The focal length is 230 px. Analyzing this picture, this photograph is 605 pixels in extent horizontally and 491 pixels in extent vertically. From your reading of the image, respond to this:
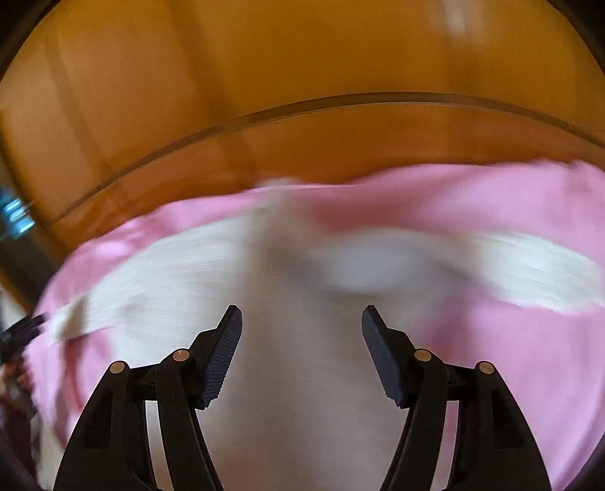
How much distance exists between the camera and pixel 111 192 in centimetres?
43.6

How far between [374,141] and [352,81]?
104 millimetres

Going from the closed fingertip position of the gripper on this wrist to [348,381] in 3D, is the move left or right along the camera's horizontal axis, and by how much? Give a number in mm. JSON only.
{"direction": "right", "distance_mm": 35}

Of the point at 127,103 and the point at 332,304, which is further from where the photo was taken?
the point at 127,103

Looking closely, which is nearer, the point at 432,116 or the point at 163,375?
the point at 163,375

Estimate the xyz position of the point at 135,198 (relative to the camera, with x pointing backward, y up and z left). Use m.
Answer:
(-0.450, 0.132, 0.402)

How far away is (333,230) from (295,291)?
3.83 inches

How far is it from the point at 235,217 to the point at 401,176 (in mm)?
268

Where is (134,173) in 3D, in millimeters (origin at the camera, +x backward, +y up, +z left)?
(-398, 175, 370)

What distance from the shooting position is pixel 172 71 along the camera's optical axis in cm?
24.5

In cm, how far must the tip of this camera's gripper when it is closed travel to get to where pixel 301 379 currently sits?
8.0

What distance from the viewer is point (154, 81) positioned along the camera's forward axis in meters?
0.252

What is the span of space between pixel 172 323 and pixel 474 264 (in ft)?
1.137

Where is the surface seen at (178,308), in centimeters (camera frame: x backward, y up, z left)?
(-24.9, -6.6, 14.9)

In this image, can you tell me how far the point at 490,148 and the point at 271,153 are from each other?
39.5cm

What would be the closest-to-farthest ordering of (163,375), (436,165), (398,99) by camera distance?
(163,375) → (398,99) → (436,165)

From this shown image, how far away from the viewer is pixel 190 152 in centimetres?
36.6

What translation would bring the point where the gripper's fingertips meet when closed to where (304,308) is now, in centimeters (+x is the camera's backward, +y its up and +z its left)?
(-8.6, -1.5, 0.0)

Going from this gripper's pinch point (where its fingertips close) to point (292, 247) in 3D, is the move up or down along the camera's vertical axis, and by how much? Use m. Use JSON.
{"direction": "up", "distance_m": 0.043}

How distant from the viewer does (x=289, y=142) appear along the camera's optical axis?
1.135ft

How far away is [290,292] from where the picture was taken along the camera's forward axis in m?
0.232

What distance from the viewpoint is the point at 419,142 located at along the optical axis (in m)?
0.316

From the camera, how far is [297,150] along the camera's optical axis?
1.161 feet

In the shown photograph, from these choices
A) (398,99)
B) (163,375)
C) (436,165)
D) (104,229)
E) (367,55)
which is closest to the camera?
(163,375)

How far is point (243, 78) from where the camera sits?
267 millimetres

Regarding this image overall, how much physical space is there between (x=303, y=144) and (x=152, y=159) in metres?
0.306

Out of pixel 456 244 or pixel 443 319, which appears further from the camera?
pixel 456 244
